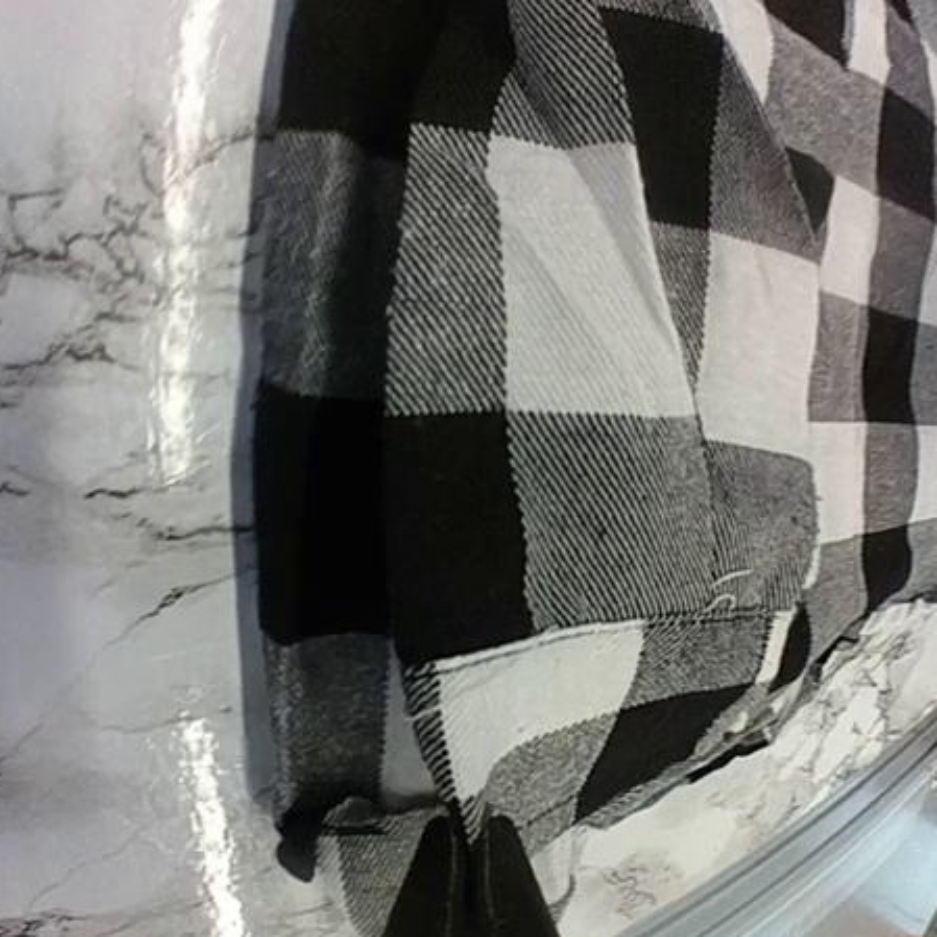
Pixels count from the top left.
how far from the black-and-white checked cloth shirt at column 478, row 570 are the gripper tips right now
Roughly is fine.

0.04m

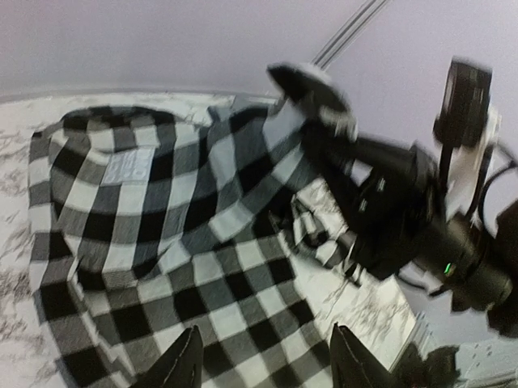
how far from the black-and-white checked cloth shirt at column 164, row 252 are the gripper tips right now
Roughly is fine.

0.25m

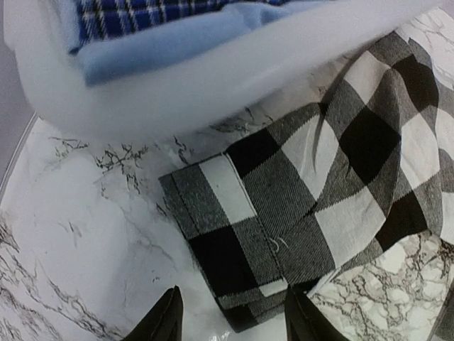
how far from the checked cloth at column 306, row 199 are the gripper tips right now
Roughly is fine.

0.07m

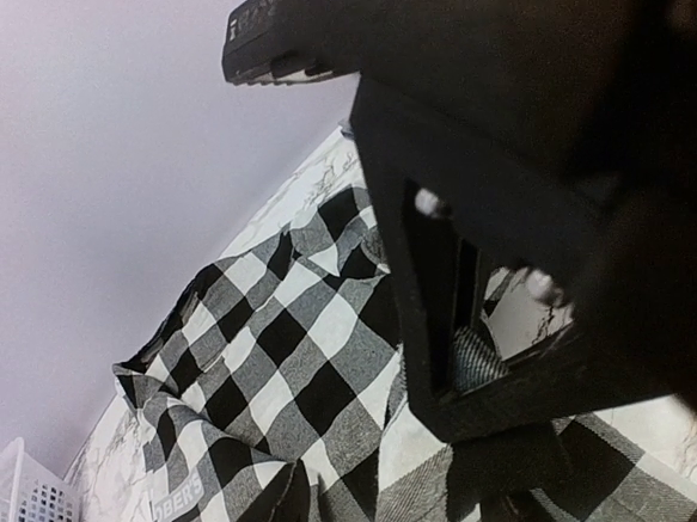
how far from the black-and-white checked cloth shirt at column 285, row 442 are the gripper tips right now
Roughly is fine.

0.20m

